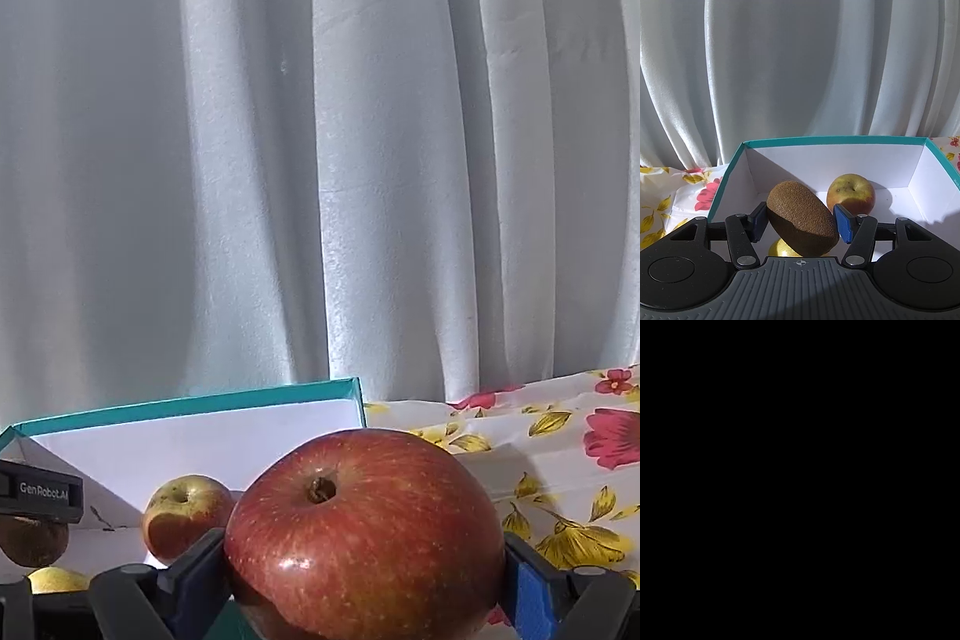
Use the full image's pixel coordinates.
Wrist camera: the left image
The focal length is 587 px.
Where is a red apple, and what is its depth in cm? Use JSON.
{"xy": [366, 549], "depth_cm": 10.5}
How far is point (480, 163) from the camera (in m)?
0.497
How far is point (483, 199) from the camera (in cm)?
51.3
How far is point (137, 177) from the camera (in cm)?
45.4
